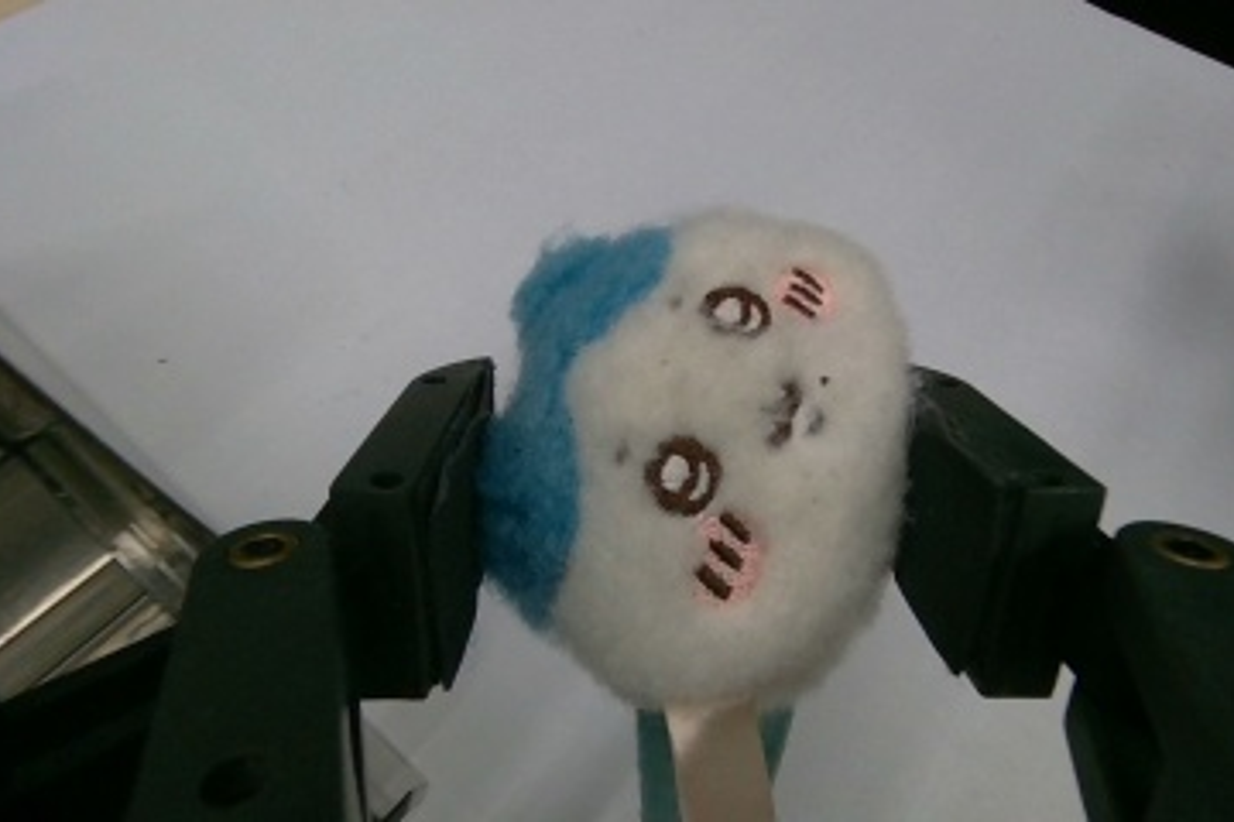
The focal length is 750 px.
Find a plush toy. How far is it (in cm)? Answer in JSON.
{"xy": [690, 484], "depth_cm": 6.9}
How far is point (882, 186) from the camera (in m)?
0.261
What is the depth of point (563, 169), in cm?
24.9
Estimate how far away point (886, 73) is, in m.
0.291
